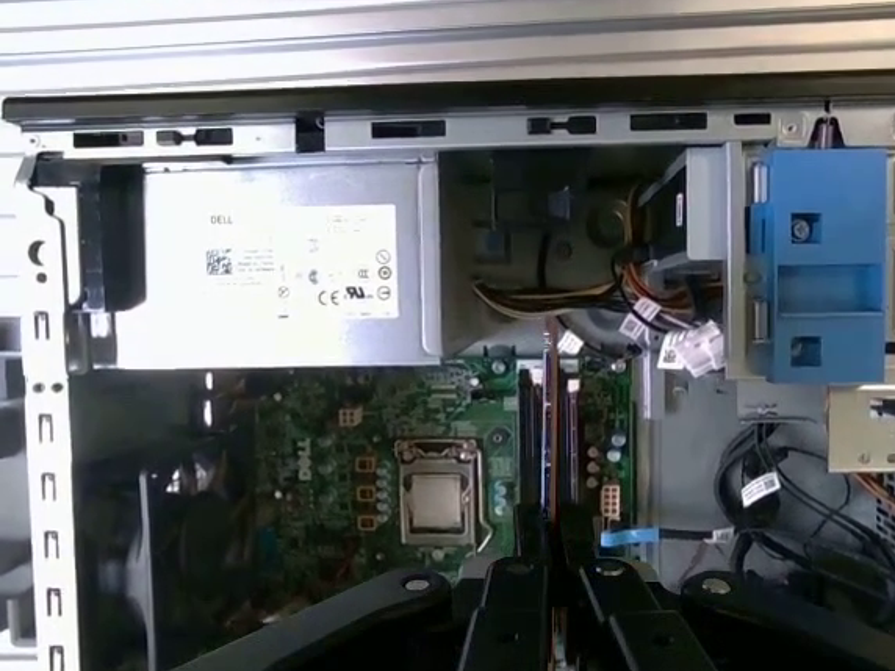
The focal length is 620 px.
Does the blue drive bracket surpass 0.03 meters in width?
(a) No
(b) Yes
(b) Yes

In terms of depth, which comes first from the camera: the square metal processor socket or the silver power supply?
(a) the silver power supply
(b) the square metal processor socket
(a) the silver power supply

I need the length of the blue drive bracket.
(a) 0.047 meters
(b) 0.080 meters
(b) 0.080 meters

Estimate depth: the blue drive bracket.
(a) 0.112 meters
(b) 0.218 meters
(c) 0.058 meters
(b) 0.218 meters

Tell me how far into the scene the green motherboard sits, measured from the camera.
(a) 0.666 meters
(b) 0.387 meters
(b) 0.387 meters

